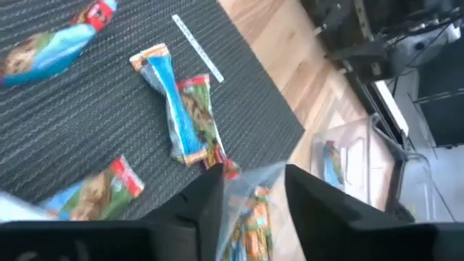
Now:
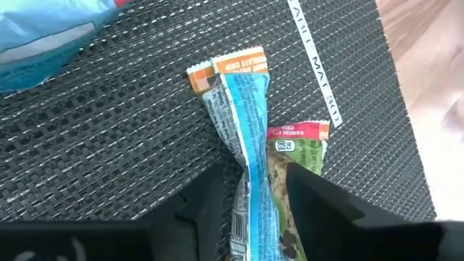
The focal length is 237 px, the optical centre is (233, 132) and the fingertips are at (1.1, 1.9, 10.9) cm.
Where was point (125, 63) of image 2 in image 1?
[98, 60]
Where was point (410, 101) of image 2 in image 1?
[267, 65]
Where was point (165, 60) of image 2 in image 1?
[118, 56]
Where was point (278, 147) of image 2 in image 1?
[185, 91]
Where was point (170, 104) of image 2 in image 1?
[124, 77]
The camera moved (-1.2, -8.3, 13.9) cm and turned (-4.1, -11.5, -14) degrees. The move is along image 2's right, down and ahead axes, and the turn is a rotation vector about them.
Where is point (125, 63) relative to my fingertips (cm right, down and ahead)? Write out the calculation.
In image 1: (98, 60)
Lens distortion: small
Corrected for the turn = (98, 60) rotated by (4.1, 11.5, 14) degrees = (174, 24)
Disparity in x = 174 - 125 = 49 px
Pixels from centre = 174 - 233 = -59 px
Depth = (focal length × move right - pixels from centre × move ahead) / disparity = (237 × (-1.2) - (-59) × 13.9) / 49 = (-284.4 - (-820.1)) / 49 = 535.7 / 49 = 10.9 cm
Right of the camera = (x - centre x) × depth / focal length = (125 - 233) × 10.9 / 237 = -5.0 cm
Down from the camera = (y - centre y) × depth / focal length = (63 - 132) × 10.9 / 237 = -3.2 cm
From the fingertips = (right, down, depth) - fingertips = (-5.0, -3.2, 10.9) - (1.1, 1.9, 10.9) = (-6.1, -5.1, 0.0) cm
Between the fingers? no
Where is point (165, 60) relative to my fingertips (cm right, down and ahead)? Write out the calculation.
In image 1: (118, 56)
Lens distortion: small
Corrected for the turn = (118, 56) rotated by (4.1, 11.5, 14) degrees = (192, 23)
Disparity in y = 23 - 60 = -37 px
Pixels from centre = 23 - 132 = -109 px
Depth = (focal length × move down - pixels from centre × move ahead) / disparity = (237 × (-8.3) - (-109) × 13.9) / (-37) = (-1967.1 - (-1515.1)) / (-37) = -452 / (-37) = 12.2 cm
Right of the camera = (x - centre x) × depth / focal length = (165 - 233) × 12.2 / 237 = -3.5 cm
Down from the camera = (y - centre y) × depth / focal length = (60 - 132) × 12.2 / 237 = -3.7 cm
From the fingertips = (right, down, depth) - fingertips = (-3.5, -3.7, 12.2) - (1.1, 1.9, 10.9) = (-4.6, -5.6, 1.3) cm
Between the fingers? no
